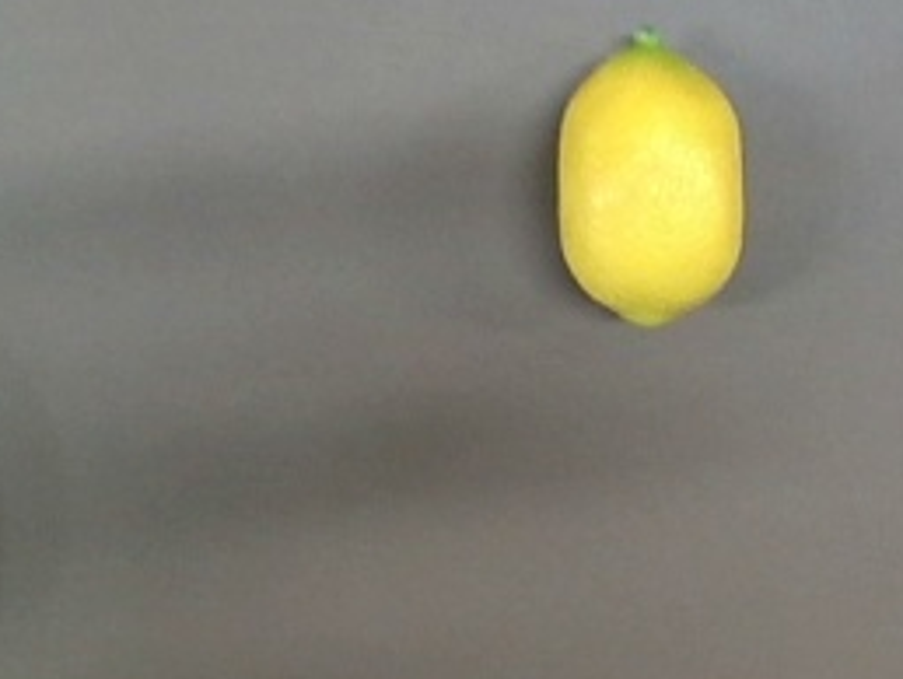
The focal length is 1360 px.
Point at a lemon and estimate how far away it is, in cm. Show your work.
Pixel: (652, 131)
Endpoints: (651, 33), (651, 323)
Size in pixels = 323 - 33 = 290 px
True size ≈ 9.2 cm
Distance from the camera = focal length * true size / size in pixels = 1360 * 9.2 / 290 = 43.1 cm
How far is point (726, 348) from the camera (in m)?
0.475
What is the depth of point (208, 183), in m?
0.466
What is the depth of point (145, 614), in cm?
49.6
